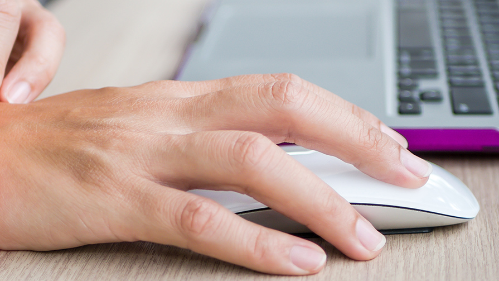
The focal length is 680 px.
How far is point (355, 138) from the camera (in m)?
0.23
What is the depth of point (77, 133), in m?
0.23
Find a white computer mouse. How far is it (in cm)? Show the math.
Position in the image: (367, 198)
Edges: (190, 190), (478, 204)
Size in pixels = sqrt((478 - 190)^2 + (204 - 190)^2) = 288 px
Actual size: about 9.2 cm
Distance from the camera = focal length * actual size / size in pixels = 680 * 9.2 / 288 = 21.7 cm
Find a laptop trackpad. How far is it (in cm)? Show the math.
Position in the image: (292, 36)
Edges: (209, 41), (374, 36)
Size in pixels = sqrt((374 - 209)^2 + (41 - 36)^2) = 165 px
Actual size: about 8.6 cm
Distance from the camera = focal length * actual size / size in pixels = 680 * 8.6 / 165 = 35.4 cm
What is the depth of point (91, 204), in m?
0.21
